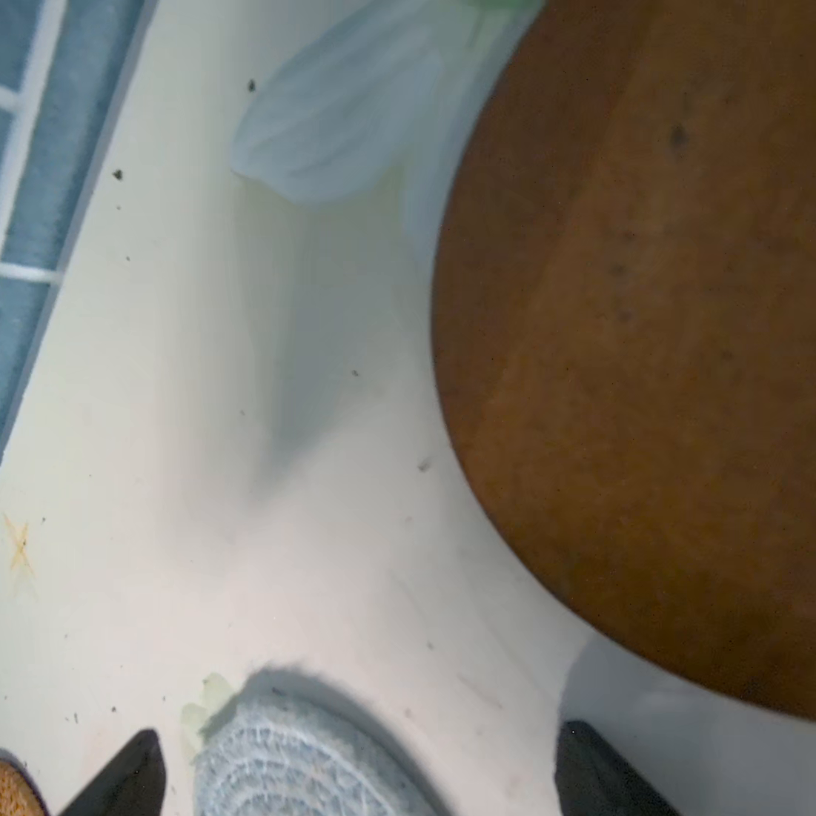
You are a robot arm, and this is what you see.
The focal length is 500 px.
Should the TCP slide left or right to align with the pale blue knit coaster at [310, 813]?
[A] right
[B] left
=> B
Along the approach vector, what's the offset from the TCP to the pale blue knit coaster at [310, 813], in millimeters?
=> 18 millimeters
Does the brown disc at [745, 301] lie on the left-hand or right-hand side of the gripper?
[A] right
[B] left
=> A
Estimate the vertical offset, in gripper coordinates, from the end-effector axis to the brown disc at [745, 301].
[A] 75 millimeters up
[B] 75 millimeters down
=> A
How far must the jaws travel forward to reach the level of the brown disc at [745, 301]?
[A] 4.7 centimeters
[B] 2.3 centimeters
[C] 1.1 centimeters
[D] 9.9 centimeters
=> C
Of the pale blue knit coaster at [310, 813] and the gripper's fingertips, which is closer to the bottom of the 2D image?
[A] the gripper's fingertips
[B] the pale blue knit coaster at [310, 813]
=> B
